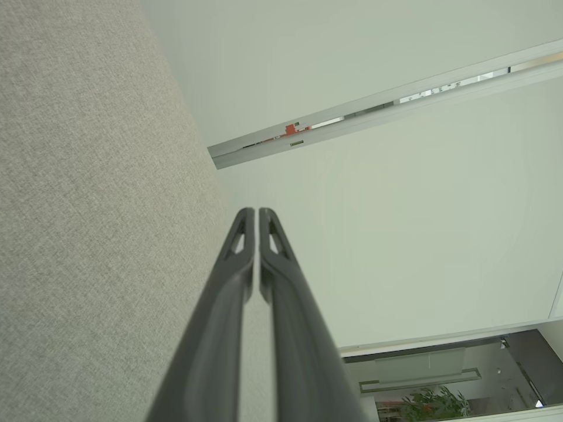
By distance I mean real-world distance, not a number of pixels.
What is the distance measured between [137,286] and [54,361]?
75 mm

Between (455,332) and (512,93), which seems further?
(455,332)

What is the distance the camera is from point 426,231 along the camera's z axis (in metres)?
0.923

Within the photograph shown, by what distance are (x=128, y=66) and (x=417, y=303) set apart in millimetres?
1161

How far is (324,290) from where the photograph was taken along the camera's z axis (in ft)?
3.515

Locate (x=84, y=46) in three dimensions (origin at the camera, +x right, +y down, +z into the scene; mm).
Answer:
(-162, -137, 209)

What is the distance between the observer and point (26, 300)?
0.444 feet

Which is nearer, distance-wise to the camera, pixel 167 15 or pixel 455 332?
pixel 167 15

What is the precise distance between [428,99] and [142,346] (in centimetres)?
77.2

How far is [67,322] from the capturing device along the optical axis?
0.508 ft

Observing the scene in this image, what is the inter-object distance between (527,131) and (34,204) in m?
0.983

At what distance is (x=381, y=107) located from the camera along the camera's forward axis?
72.1cm

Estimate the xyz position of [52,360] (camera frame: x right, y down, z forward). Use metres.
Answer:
(-0.127, 0.084, 0.144)

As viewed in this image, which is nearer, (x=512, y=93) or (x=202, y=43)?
(x=202, y=43)

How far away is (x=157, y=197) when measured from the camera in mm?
262

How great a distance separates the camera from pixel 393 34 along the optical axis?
2.065 feet

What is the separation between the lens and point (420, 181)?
0.831m

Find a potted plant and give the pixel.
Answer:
[429, 405]
